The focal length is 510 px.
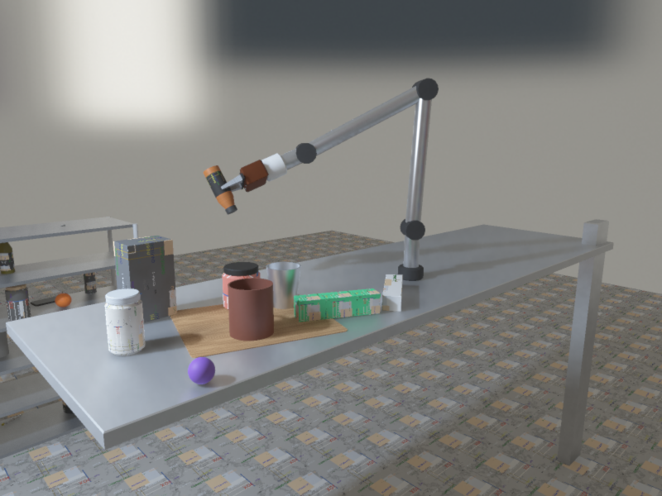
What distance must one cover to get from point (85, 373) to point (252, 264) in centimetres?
43.7

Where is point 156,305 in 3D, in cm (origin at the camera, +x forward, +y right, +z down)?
(109.3, -37.6, 12.4)

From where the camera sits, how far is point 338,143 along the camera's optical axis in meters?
1.36

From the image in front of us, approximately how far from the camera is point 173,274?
3.644 ft

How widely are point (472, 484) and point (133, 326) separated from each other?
1622 millimetres

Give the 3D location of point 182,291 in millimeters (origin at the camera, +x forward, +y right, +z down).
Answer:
(1307, -383, 112)

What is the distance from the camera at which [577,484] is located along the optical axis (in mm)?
2005

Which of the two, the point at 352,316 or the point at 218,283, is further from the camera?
the point at 218,283

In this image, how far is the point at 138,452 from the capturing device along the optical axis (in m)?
2.18

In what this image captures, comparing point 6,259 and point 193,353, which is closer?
point 193,353

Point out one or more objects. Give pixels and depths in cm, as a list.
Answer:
- box (148,274): 106.9 cm
- jar (124,321): 90.2 cm
- mug (251,308): 97.1 cm
- bottle (217,185): 130.0 cm

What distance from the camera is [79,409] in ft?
2.47

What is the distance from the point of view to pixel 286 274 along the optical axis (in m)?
1.14

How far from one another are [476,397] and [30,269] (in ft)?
7.41

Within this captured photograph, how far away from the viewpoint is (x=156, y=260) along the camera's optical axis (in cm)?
107.7

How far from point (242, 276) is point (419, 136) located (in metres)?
0.60

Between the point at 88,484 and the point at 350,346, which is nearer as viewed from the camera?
the point at 350,346

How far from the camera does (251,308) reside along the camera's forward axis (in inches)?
38.26
